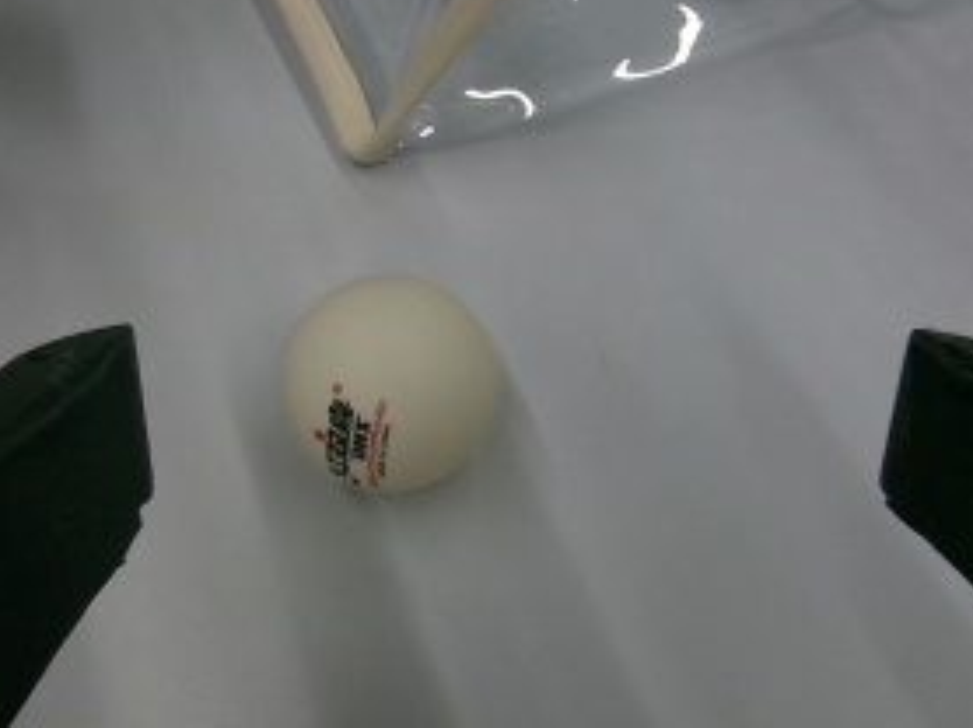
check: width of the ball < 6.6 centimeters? Yes.
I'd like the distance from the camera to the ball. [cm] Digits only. 12.3
